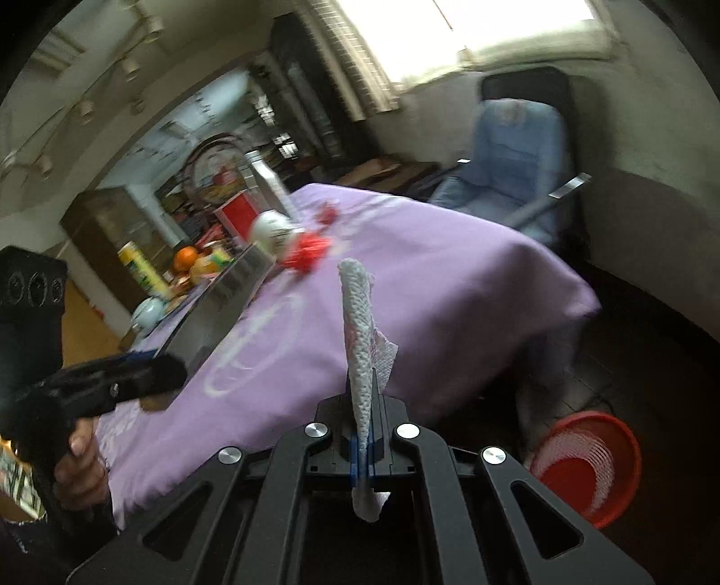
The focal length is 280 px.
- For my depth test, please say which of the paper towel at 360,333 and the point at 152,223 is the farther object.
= point at 152,223
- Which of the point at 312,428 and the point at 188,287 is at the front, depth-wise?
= point at 312,428
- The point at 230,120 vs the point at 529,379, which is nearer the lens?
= point at 529,379
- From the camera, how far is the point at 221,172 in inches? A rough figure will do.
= 28
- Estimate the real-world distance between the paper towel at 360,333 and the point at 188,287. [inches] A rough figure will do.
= 31
